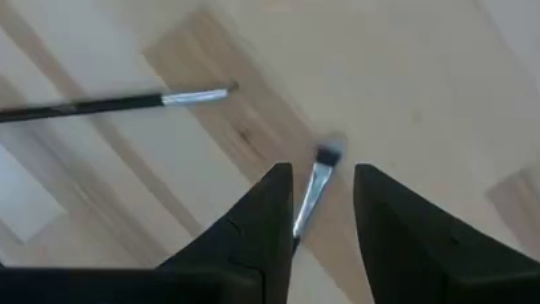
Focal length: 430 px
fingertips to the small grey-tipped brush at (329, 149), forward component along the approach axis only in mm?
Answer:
82 mm
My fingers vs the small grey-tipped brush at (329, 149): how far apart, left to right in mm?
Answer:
right: 11 mm
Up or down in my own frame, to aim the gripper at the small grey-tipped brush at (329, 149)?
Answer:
down
